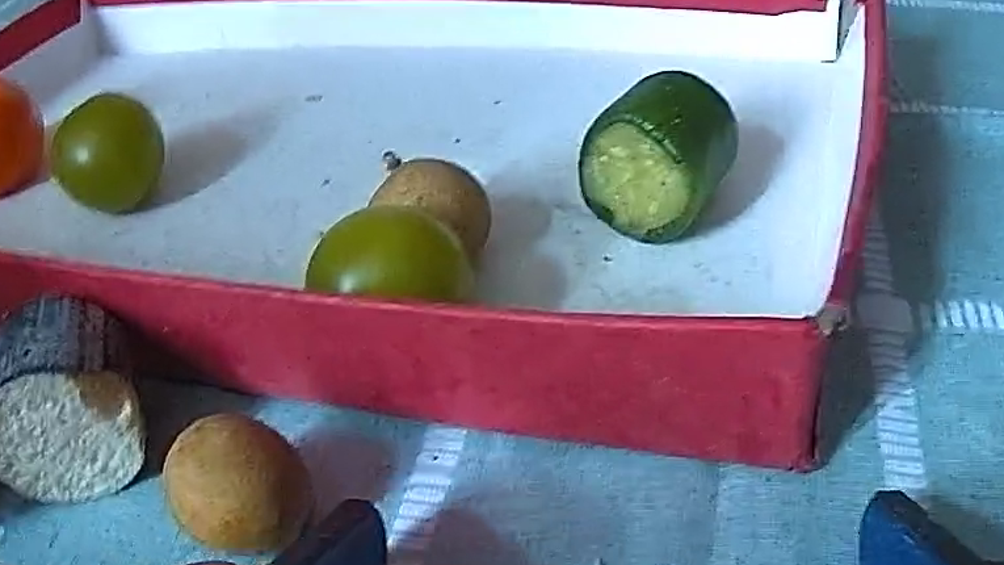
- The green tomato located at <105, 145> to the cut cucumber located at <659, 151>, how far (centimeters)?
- about 15.3 centimeters
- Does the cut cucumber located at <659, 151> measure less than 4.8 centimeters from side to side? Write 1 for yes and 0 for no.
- 1
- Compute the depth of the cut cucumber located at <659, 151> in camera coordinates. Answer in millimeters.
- about 222 millimeters
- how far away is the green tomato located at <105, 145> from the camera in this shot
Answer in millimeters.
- about 243 millimeters
